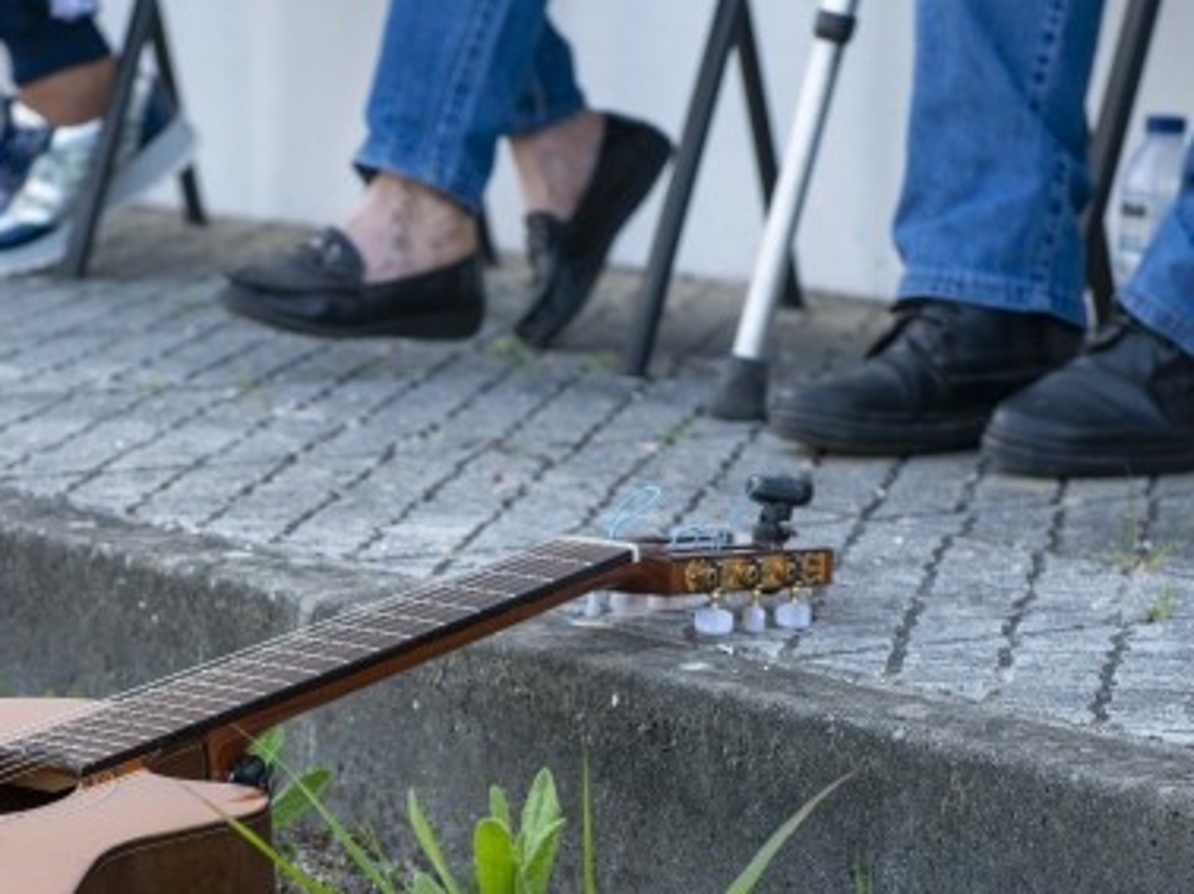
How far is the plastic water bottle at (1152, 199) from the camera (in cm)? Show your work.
Edges: (1187, 120), (1114, 278)
Real size ~ 18.3 cm
Size in pixels = sqrt((1187 - 1114)**2 + (278 - 120)**2) = 174 px
Focal length ~ 3040 px
Distance from the camera = focal length * real size / size in pixels = 3040 * 18.3 / 174 = 319.7 cm
